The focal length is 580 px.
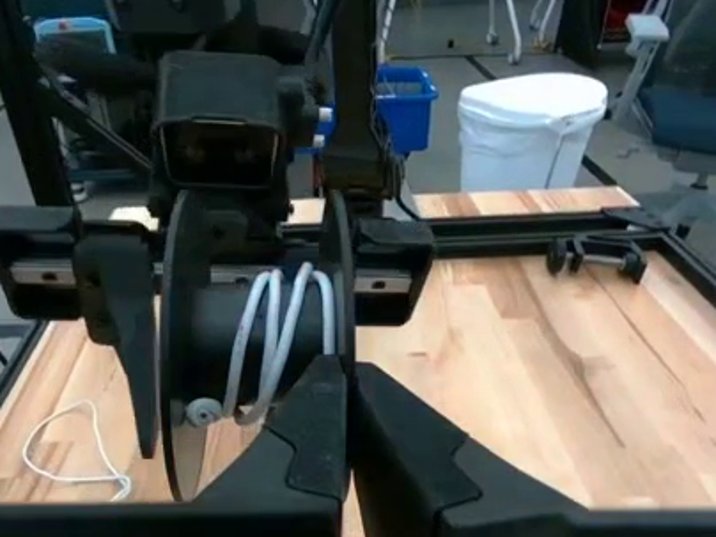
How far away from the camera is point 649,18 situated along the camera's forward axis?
74.88 inches

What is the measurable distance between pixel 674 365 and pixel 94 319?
52.8 centimetres

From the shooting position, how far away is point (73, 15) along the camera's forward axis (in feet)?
6.665

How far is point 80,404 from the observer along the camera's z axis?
19.61 inches

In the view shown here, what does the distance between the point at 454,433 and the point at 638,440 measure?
477 millimetres

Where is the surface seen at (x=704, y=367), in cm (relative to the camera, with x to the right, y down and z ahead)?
(31.6, 9.2, 56.2)

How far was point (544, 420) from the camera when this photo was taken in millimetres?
501

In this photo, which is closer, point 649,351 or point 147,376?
point 147,376

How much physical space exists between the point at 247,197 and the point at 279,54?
0.334 feet

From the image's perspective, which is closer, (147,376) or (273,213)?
(147,376)

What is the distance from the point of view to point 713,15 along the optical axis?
6.724ft

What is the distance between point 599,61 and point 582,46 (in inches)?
5.72

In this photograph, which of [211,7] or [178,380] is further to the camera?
[211,7]

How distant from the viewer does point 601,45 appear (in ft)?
12.627

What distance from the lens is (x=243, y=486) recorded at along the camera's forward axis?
0.059 meters

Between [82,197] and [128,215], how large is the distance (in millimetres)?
1910

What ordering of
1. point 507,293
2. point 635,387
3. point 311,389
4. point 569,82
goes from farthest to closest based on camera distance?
1. point 569,82
2. point 507,293
3. point 635,387
4. point 311,389

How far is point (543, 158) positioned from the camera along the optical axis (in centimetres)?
175.6

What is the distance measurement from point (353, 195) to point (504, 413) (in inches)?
11.72

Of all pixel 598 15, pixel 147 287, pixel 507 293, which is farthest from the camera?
pixel 598 15

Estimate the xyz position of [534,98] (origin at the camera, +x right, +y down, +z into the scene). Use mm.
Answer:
(504, -493, 1744)

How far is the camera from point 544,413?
1.670 ft

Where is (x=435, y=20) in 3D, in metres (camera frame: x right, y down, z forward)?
(0.639, -2.120, 5.060)
